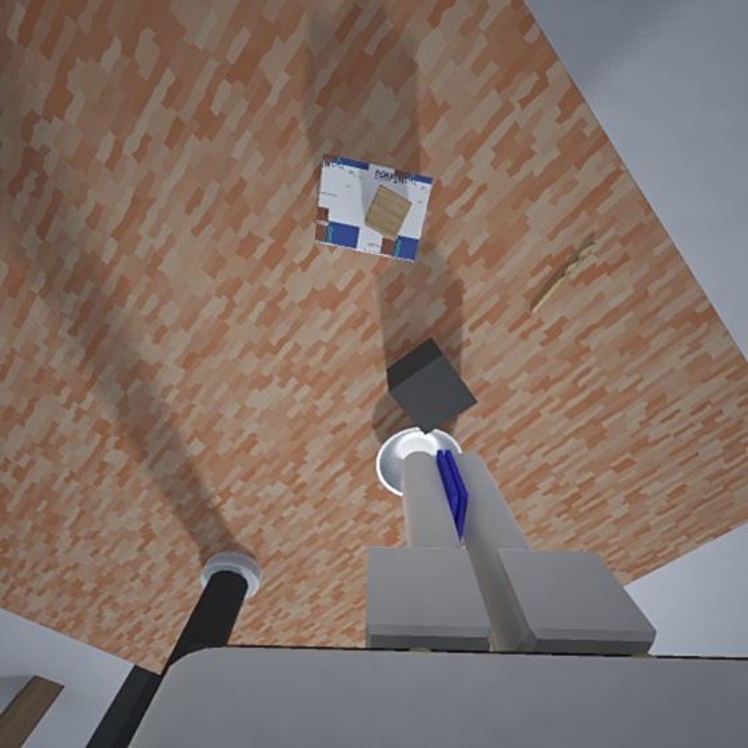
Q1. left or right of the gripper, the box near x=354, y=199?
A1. Left.

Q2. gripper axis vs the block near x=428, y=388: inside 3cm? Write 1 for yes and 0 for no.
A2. 0

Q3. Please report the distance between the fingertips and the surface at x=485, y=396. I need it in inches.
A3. Approx. 10.7in.

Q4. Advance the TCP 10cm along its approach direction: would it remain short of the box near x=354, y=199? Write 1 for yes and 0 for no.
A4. 1

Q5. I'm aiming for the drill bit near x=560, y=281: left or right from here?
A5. Right.

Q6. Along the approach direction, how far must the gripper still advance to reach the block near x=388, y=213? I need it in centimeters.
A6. Approx. 14.2cm.

